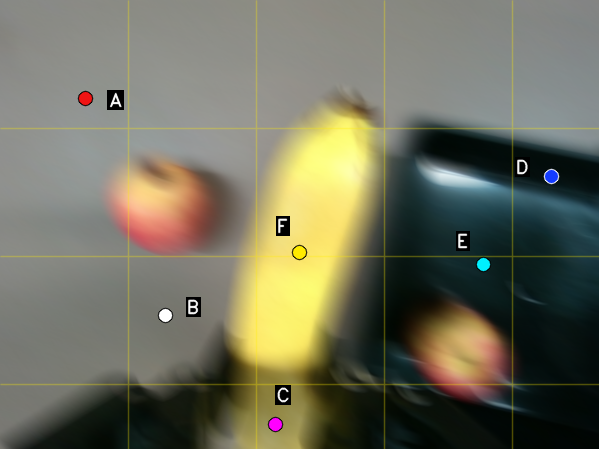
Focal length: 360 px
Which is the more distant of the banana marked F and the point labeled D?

The point labeled D, I'd say.

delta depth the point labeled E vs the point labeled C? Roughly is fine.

0.20 metres behind.

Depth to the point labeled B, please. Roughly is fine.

Close to 0.37 metres.

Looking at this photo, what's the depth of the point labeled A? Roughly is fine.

Around 0.35 metres.

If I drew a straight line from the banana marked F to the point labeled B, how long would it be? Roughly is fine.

Roughly 0.30 metres in a straight line.

